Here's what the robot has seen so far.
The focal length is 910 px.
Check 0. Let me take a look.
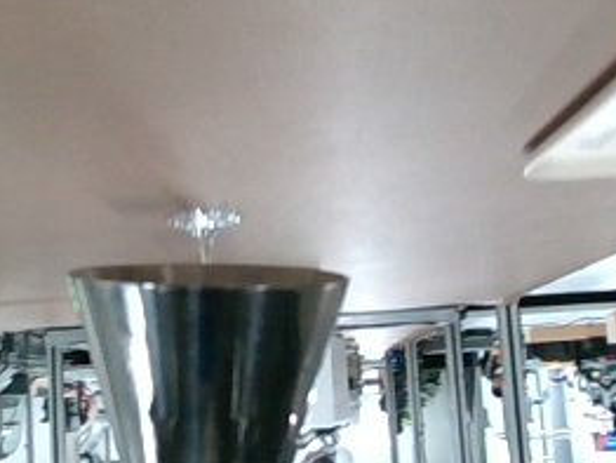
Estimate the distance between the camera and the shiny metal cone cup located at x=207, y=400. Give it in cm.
11.7 centimeters
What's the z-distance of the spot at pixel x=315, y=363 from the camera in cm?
12.7 centimeters
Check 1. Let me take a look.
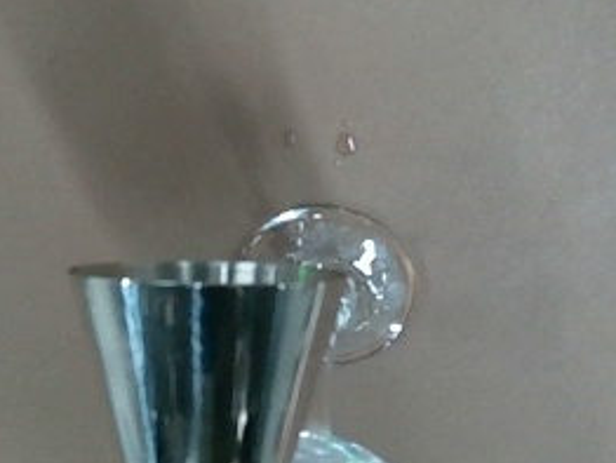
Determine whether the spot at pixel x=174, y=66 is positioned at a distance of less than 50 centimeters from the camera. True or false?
true
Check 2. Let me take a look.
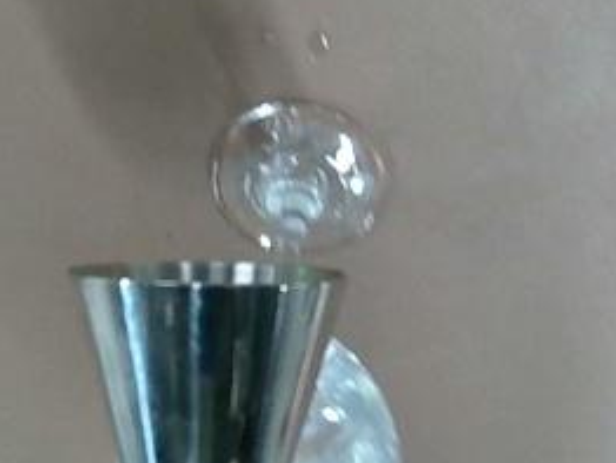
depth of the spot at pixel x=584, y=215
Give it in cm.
36.0 centimeters
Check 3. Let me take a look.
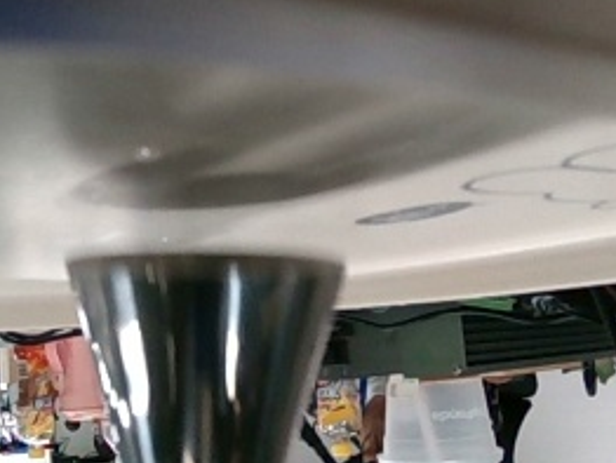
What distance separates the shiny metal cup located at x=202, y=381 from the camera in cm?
12.0 centimeters
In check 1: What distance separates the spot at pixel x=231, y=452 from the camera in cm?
12.4 centimeters
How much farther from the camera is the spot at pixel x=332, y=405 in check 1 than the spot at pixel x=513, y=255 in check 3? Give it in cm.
12.3 centimeters
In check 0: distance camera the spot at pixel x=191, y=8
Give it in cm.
36.8 centimeters
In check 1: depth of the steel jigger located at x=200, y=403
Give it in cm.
12.1 centimeters
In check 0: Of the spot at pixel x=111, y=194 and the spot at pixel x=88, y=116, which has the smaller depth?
the spot at pixel x=88, y=116
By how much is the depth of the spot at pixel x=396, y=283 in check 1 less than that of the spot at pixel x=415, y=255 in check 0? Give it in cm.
82.8 centimeters
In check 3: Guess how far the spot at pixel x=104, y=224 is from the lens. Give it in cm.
12.8 centimeters
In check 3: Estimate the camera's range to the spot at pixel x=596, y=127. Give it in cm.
10.6 centimeters
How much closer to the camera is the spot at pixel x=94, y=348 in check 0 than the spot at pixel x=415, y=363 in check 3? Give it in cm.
37.8 centimeters
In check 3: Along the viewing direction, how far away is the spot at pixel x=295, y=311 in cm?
12.3 centimeters
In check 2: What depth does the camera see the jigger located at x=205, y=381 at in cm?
11.7 centimeters
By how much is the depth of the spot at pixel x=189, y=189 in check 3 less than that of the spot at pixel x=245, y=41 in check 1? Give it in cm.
19.0 centimeters
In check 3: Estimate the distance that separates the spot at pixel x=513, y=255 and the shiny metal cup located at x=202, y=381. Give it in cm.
14.6 centimeters
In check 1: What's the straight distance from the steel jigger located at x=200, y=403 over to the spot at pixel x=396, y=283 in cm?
22.2 centimeters
